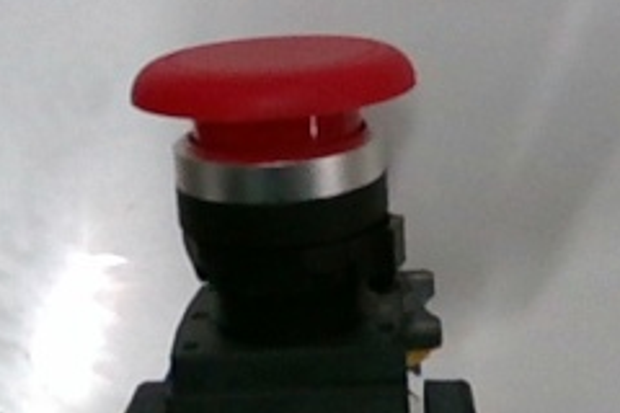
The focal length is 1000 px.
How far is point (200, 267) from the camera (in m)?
0.14
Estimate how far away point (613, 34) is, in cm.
20.4
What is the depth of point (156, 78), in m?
0.14
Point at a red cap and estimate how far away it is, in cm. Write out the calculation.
Pixel: (267, 101)
Endpoints: (133, 99), (388, 99)
Apparent span = 388 − 133 = 255 px
True span ≈ 3.6 cm
Distance = focal length × true span / apparent span = 1000 × 3.6 / 255 = 14.1 cm
